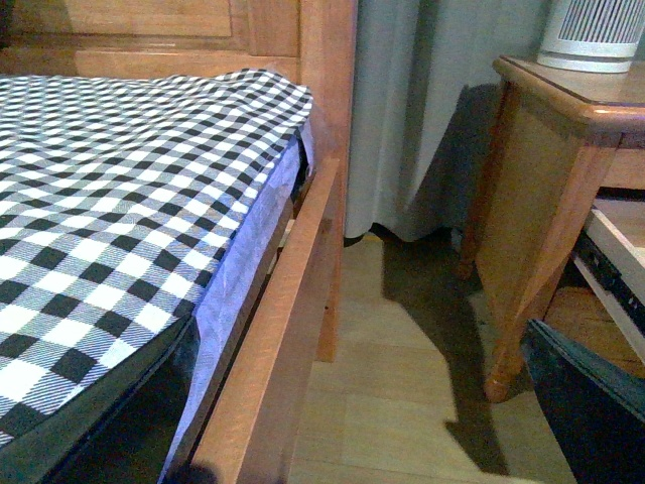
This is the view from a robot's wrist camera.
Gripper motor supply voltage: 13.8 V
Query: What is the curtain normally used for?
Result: It is normally used to cover a window and block light or give privacy.
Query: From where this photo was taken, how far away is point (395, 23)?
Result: 77.5 centimeters
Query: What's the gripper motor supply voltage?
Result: 13.8 V
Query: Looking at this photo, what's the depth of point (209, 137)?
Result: 27.5 centimeters
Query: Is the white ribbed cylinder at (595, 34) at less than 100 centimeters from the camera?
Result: yes
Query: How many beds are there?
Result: There is one bed.
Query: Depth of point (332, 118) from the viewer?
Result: 46.4 centimeters
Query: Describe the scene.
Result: A wooden bed with a black and white checked cover stands on the left, beside a wooden floor. On the right is a wooden cabinet with an open drawer and a white ribbed object on top. A grey curtain hangs in the background, and dark gripper fingers show at the lower edges.
